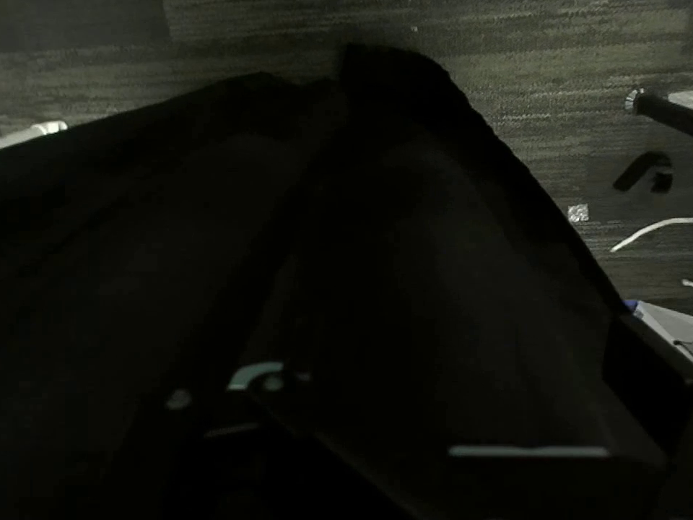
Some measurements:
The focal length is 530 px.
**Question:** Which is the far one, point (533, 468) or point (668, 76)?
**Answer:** point (668, 76)

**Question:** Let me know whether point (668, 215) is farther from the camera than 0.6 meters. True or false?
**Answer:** true

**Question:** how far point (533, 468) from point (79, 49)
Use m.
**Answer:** 1.54 meters

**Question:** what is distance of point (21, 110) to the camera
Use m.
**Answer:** 1.43 meters

